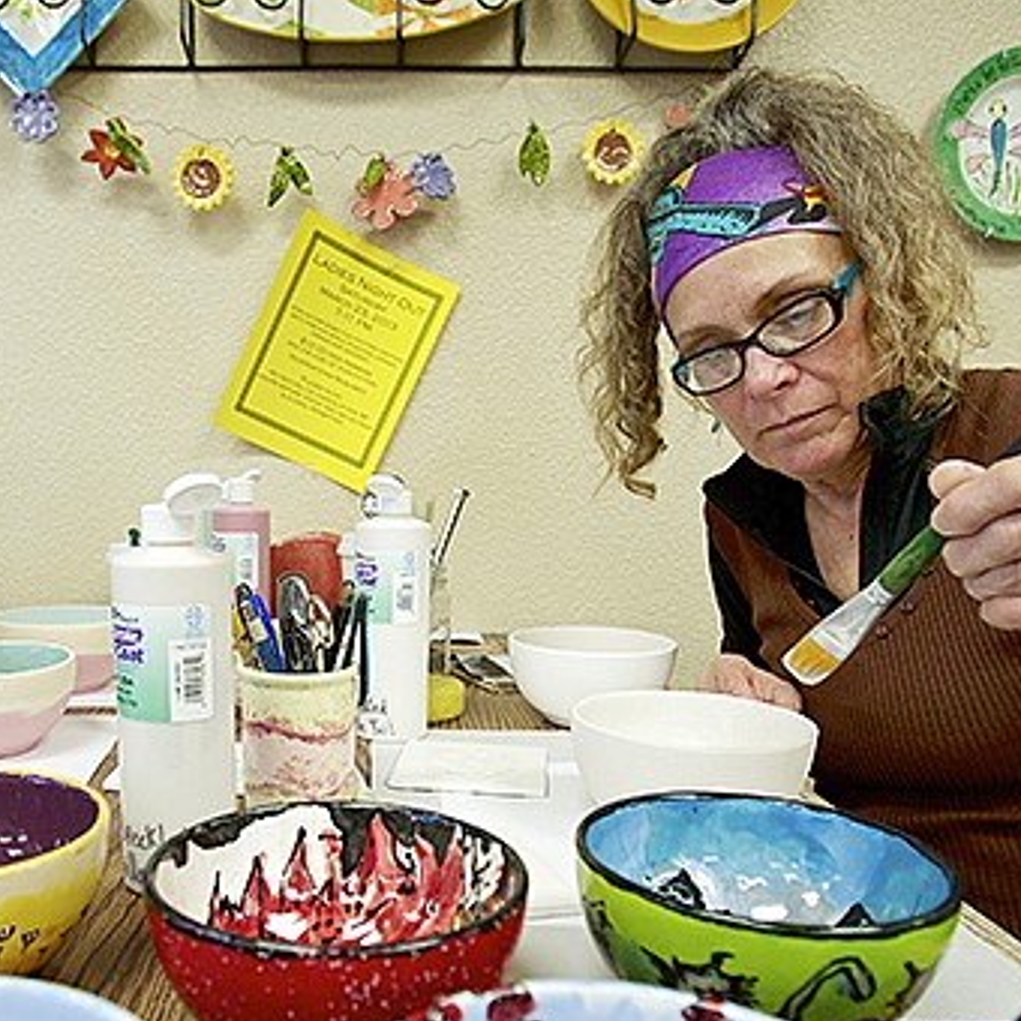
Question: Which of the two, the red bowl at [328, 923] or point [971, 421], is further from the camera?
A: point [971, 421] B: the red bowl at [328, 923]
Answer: A

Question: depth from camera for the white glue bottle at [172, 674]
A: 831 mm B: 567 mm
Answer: B

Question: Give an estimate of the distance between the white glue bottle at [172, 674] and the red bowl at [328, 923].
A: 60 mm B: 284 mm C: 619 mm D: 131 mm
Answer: D

